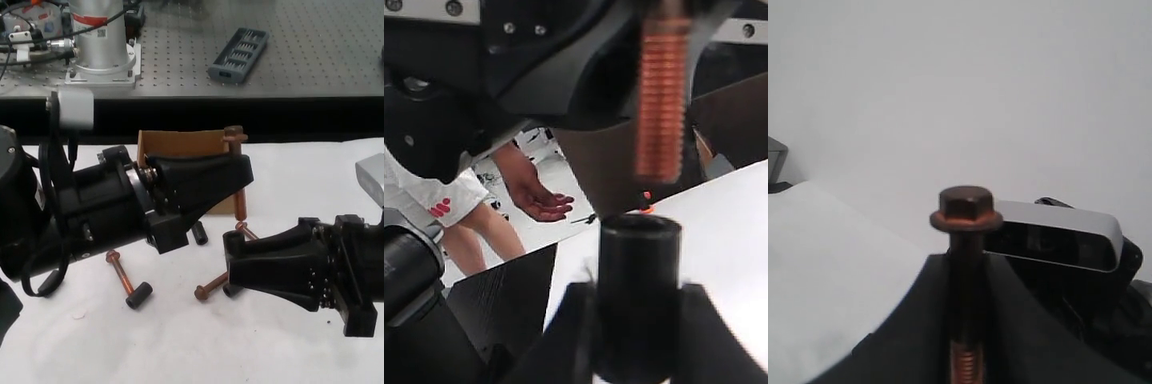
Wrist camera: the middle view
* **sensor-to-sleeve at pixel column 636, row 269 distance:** 10.6 cm
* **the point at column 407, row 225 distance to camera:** 49.4 cm
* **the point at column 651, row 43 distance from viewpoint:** 9.0 cm
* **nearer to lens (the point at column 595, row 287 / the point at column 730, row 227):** The point at column 595, row 287
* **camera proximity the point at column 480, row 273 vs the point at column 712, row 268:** The point at column 712, row 268
